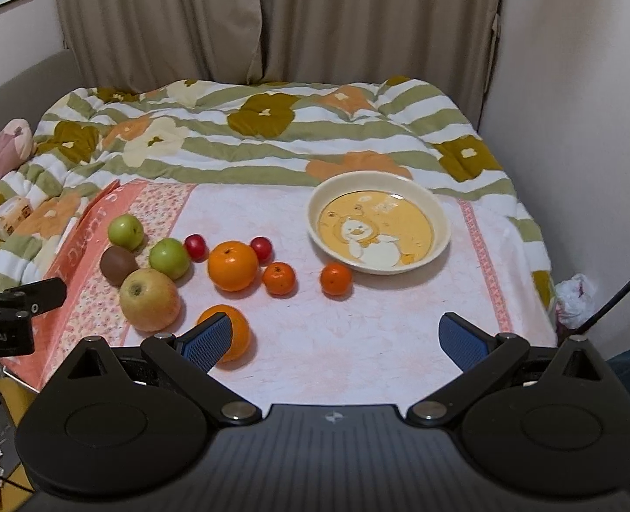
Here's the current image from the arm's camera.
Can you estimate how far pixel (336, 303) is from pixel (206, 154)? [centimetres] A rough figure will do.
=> It comes to 75 centimetres.
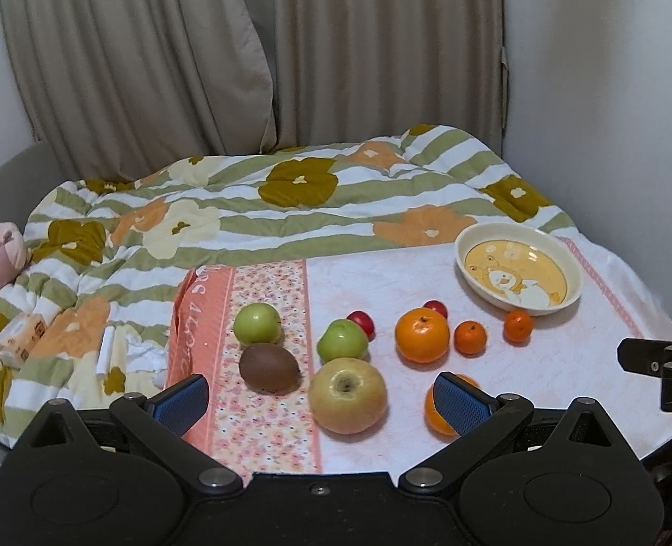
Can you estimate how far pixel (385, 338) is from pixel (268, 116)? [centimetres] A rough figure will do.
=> It comes to 109 centimetres.
